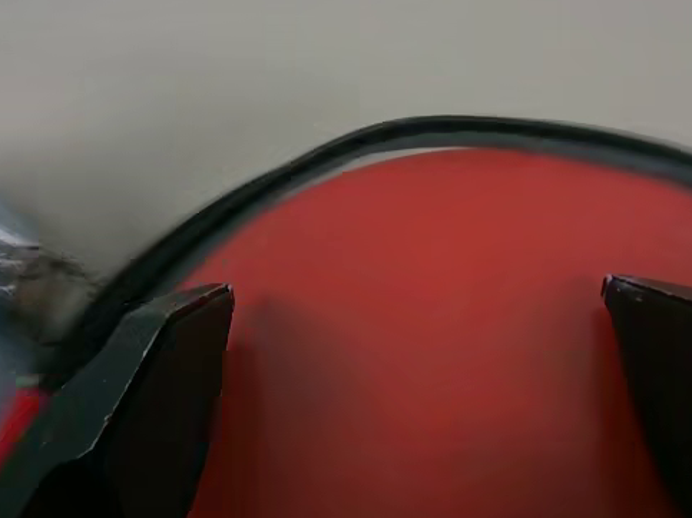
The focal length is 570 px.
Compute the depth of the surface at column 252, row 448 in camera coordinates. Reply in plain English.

That's 9.3 centimeters.

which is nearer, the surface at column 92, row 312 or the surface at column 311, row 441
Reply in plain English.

The surface at column 311, row 441 is nearer the lens.

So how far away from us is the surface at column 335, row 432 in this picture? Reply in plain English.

9.1 centimeters, roughly.

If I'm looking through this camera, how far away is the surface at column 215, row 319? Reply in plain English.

Looks like 9.5 centimeters.

